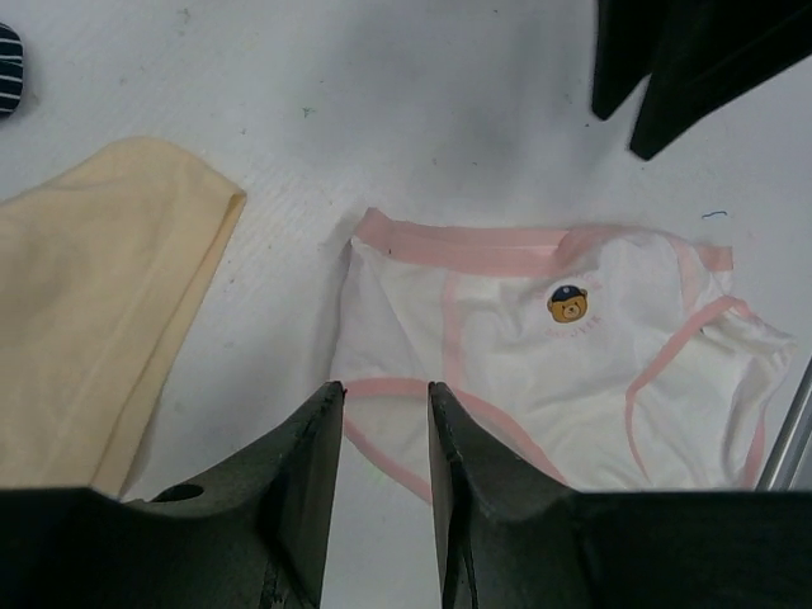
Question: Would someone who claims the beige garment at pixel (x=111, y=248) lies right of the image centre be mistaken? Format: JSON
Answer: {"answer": "yes"}

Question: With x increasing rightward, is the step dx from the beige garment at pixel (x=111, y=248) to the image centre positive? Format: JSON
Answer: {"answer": "yes"}

